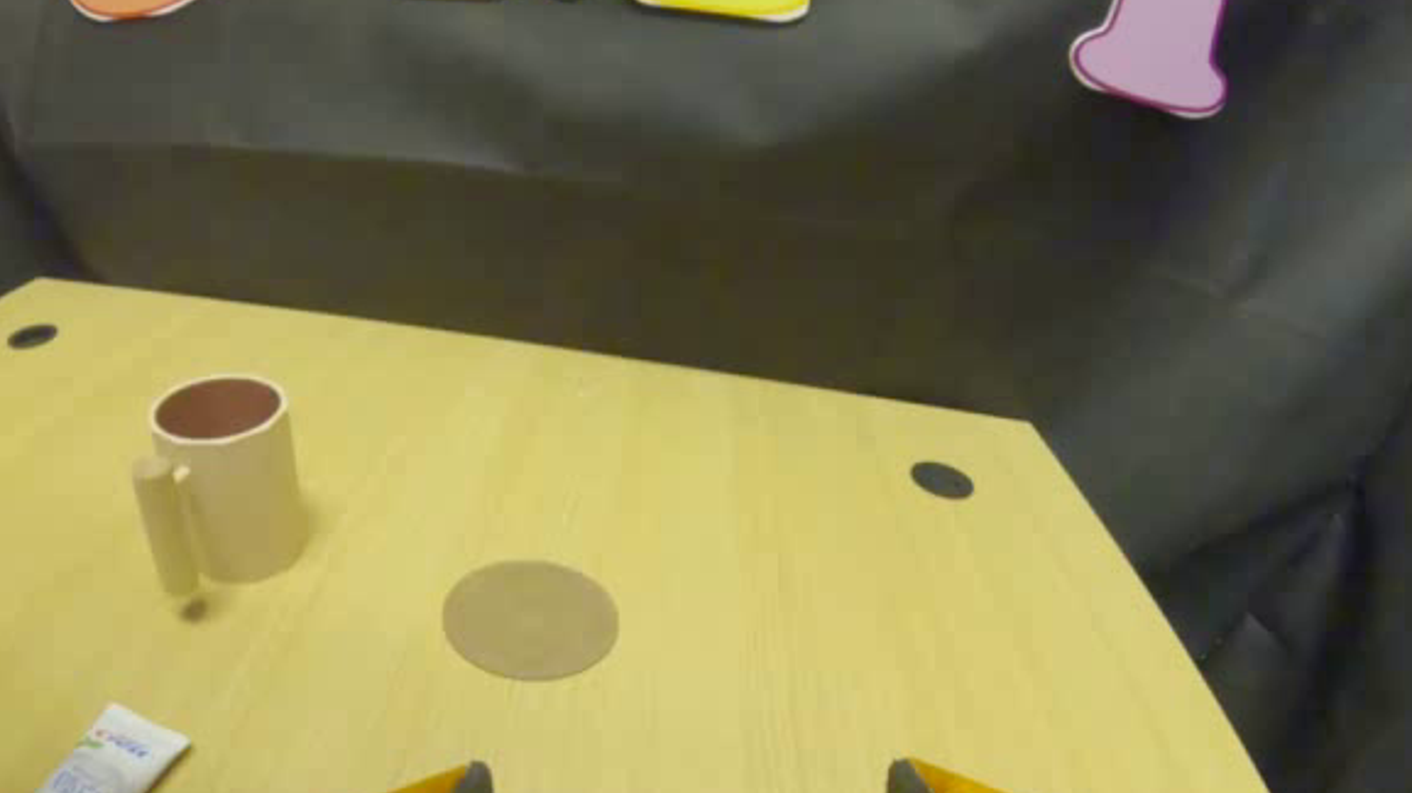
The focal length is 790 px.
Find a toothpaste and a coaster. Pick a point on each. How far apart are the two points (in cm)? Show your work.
Toothpaste: at (96, 774), depth: about 23.2 cm
Coaster: at (529, 618), depth: about 39.6 cm
Difference across the image: about 18.1 cm
Depth difference = 39.6 - 23.2 = 16.4 cm
Distance = sqrt(difference across the image^2 + depth difference^2) = sqrt(18.1^2 + 16.4^2) = 24.4 cm
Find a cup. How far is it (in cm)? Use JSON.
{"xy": [223, 476], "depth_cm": 33.4}
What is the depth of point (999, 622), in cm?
44.6
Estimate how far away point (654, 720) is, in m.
0.35
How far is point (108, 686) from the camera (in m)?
0.28
